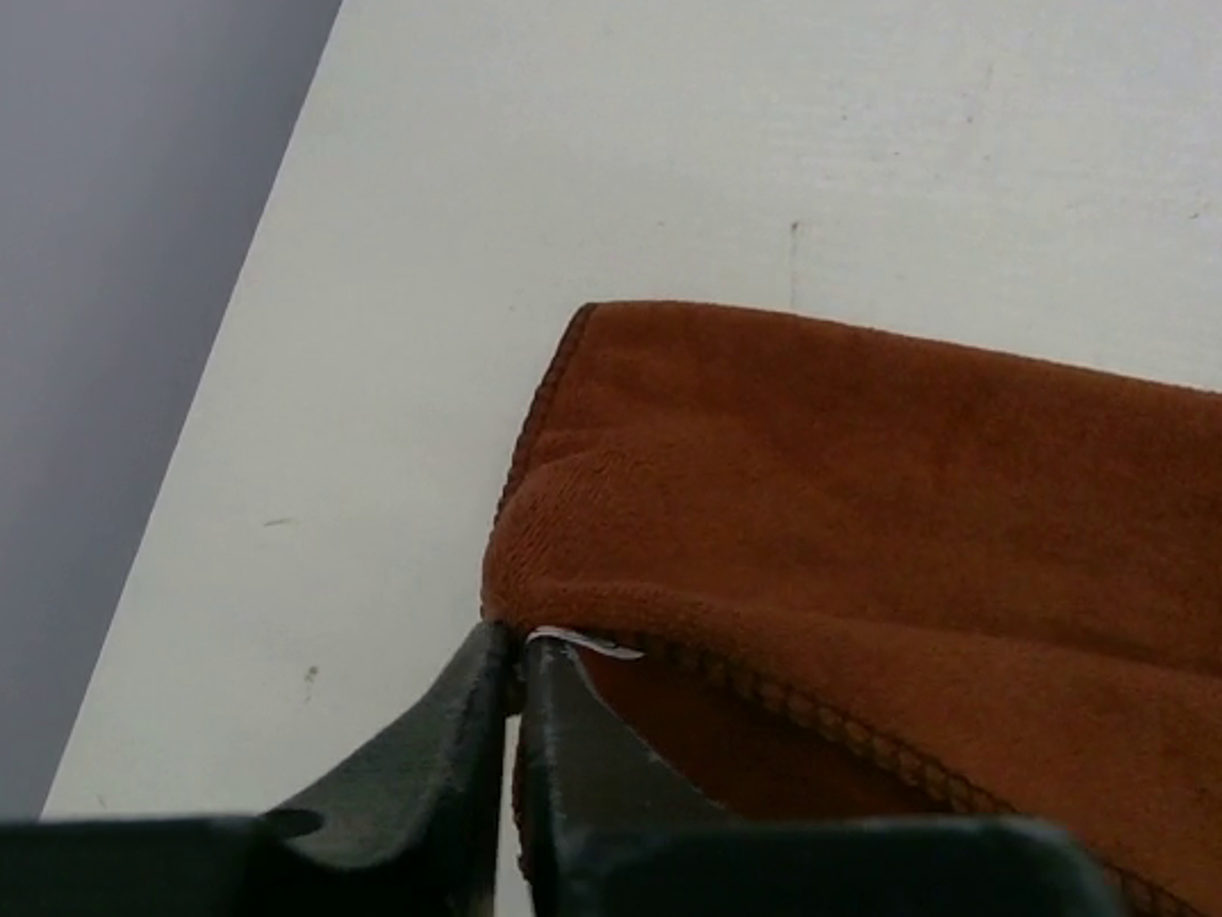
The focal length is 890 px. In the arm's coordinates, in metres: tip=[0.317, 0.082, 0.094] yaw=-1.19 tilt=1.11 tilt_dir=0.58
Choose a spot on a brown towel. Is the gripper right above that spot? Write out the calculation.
Brown towel: at (913, 574)
Spot straight below the gripper: (606, 651)
Error right in the image ≈ 0.062 m
Error up in the image ≈ 0.017 m
Image right, in the arm's axes = (cos(yaw), sin(yaw)) = (cos(-1.19), sin(-1.19)) = (0.372, -0.928)
Image up, in the arm's axes = (-sin(yaw), cos(yaw)) = (0.928, 0.372)
Move = error right × image right + error up × image up = 0.062 × (0.372, -0.928) + 0.017 × (0.928, 0.372) = (0.039, -0.051) m
Goal = tip + move = (0.317, 0.082) + (0.039, -0.051) = (0.356, 0.031) m
Distance to move = √(0.039² + (-0.051)²) = 0.064 m
Lined up (within 0.02 m)? 0.064 ≥ 0.02, so no
